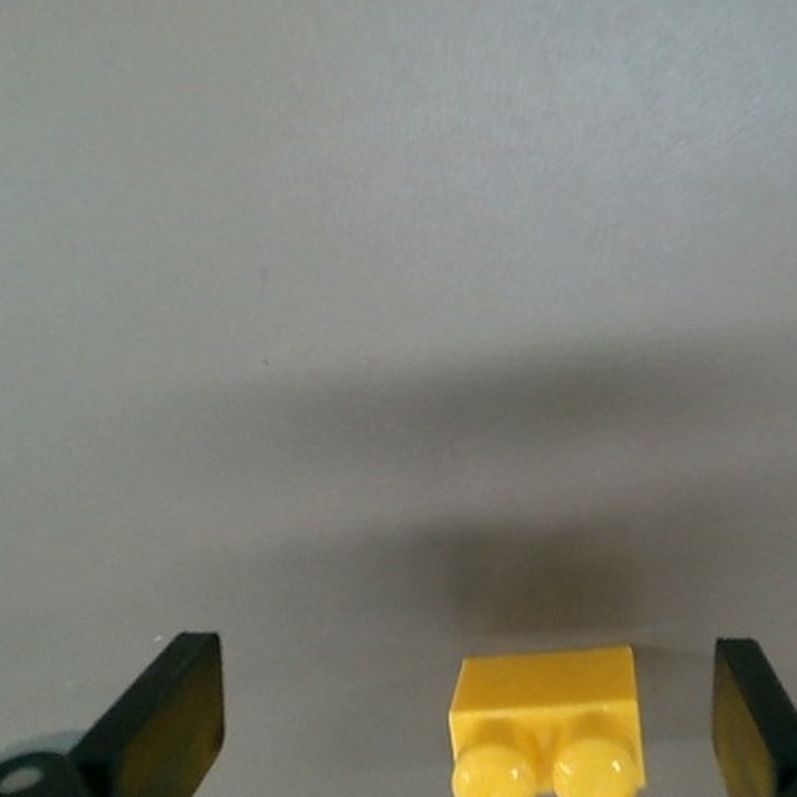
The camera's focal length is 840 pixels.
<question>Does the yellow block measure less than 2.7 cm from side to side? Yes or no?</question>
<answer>no</answer>
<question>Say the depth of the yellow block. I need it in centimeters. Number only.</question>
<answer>26.6</answer>
